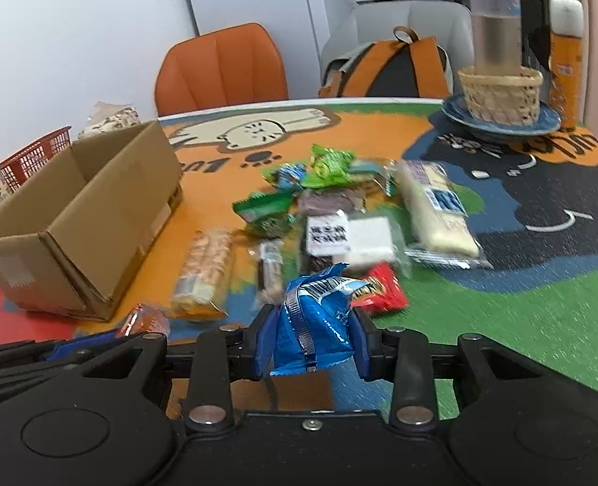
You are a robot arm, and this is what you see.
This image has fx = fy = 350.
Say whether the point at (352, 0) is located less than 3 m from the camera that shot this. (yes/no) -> Yes.
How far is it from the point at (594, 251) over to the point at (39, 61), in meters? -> 1.204 m.
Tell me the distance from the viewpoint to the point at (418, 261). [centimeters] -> 23.9 cm.
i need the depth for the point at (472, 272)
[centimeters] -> 23.4 cm.
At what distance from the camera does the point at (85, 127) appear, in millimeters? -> 685 mm.
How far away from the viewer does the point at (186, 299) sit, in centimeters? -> 24.0 cm.
